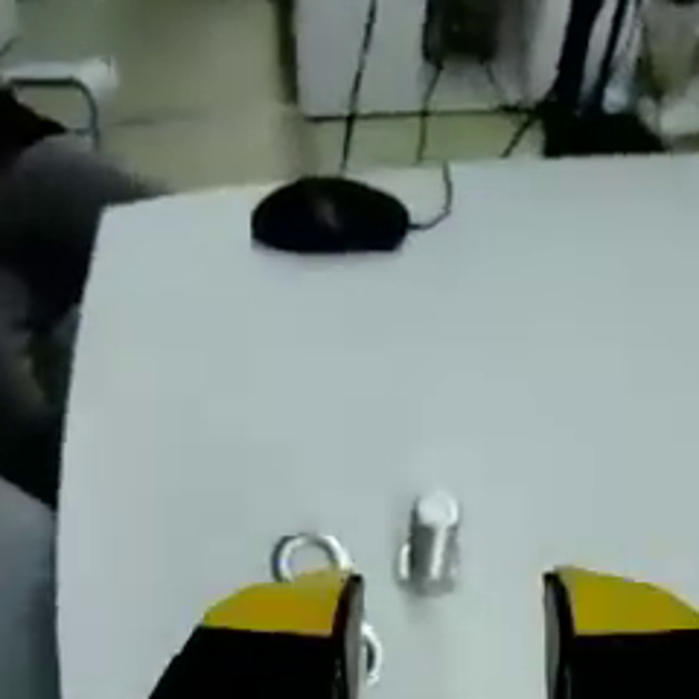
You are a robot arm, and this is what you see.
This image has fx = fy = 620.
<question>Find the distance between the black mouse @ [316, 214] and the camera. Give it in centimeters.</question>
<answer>about 43.3 centimeters</answer>
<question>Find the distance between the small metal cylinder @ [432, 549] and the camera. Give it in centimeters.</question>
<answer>about 24.4 centimeters</answer>
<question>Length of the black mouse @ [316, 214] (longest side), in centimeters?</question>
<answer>about 11.5 centimeters</answer>
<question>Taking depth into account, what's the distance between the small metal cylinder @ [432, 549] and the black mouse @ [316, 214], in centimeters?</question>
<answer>about 26.5 centimeters</answer>
